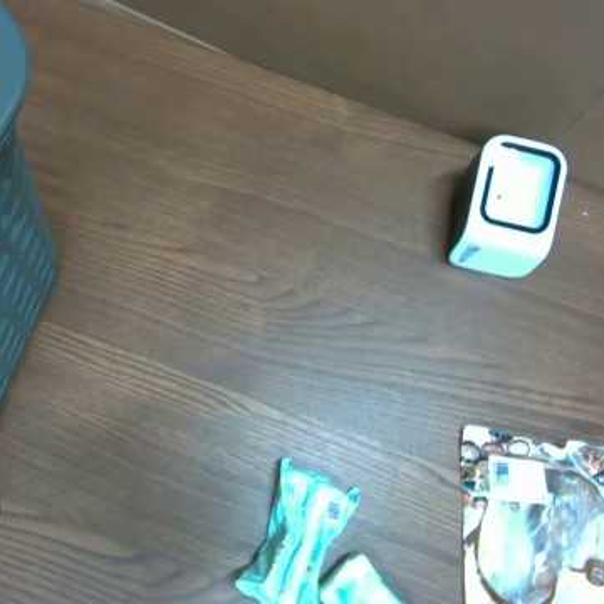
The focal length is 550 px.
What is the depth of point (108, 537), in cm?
47.8
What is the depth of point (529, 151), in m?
0.55
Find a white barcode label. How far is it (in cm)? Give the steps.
Position in the image: (519, 475)
Endpoints: (488, 477), (545, 483)
Apparent size = sqrt((545 - 488)**2 + (483 - 477)**2) = 57 px
Actual size ~ 5.8 cm
Distance from the camera = focal length * actual size / apparent size = 550 * 5.8 / 57 = 56.0 cm
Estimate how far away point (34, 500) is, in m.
0.48
